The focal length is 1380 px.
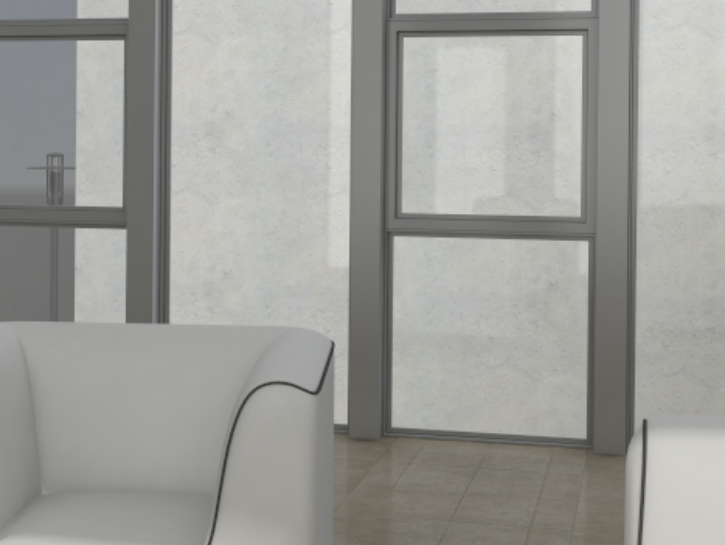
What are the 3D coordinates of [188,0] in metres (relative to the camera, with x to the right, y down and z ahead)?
(-0.70, -1.09, 5.43)

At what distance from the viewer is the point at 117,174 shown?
219 inches

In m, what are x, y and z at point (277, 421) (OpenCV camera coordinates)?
(-0.15, 0.26, 2.43)

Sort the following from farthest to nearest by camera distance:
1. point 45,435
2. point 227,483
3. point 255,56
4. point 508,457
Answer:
1. point 255,56
2. point 508,457
3. point 45,435
4. point 227,483

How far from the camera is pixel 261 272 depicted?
17.9ft

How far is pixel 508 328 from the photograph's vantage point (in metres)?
5.30

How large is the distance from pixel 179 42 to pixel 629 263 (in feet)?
6.42

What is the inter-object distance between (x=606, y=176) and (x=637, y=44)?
511 mm

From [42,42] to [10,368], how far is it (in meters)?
3.02

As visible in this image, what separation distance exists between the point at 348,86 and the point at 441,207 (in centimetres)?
59

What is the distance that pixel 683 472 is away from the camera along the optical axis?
2033mm

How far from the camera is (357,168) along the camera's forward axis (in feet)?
17.2

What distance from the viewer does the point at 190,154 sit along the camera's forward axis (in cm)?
549

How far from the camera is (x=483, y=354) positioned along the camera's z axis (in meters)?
5.32

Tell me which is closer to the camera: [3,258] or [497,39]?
[497,39]

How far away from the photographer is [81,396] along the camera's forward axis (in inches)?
117

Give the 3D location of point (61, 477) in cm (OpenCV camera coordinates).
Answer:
(-64, 44, 296)

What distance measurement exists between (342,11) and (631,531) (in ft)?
11.7

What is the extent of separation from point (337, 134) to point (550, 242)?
92cm

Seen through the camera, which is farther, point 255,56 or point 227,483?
point 255,56

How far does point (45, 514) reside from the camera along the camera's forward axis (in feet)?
8.95

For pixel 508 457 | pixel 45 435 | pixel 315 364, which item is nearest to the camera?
pixel 315 364

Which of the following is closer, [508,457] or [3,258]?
[508,457]
